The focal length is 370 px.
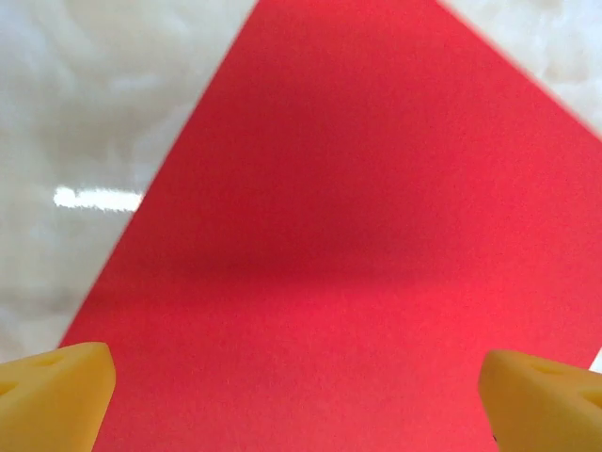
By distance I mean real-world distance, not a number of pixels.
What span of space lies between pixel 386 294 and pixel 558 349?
86mm

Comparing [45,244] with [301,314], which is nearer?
[45,244]

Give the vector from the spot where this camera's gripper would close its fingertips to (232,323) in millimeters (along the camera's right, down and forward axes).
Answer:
(-21, -3, 28)

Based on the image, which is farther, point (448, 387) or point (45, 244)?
point (448, 387)

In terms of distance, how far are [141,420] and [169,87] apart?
0.346 feet

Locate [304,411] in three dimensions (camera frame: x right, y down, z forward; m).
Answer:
(0.003, 0.065, 0.132)

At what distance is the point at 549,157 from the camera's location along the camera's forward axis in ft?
0.466

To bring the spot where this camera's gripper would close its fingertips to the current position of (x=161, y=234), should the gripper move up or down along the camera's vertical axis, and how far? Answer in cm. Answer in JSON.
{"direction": "up", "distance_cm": 3.3}

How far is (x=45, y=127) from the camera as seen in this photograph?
0.103m

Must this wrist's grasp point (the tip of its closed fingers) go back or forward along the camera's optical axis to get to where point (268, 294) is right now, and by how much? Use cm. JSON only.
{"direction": "forward", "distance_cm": 3.0}

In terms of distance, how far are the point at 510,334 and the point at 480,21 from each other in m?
0.119

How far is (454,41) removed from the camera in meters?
0.127

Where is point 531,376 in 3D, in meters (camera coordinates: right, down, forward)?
(0.048, 0.030, 0.075)

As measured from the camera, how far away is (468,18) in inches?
5.00

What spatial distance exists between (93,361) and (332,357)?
0.254 feet

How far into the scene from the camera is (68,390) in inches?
3.02

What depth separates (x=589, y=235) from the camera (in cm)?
15.1

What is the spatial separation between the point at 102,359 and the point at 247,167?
0.066m

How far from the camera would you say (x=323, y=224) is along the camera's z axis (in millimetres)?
125

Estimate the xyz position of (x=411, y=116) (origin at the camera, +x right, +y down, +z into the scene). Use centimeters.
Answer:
(4.0, -3.9, 12.7)

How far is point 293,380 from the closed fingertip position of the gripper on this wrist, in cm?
4.1

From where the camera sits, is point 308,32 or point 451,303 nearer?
point 308,32

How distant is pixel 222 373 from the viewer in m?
0.123

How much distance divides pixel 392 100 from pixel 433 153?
24 millimetres

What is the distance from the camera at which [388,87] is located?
0.407 feet
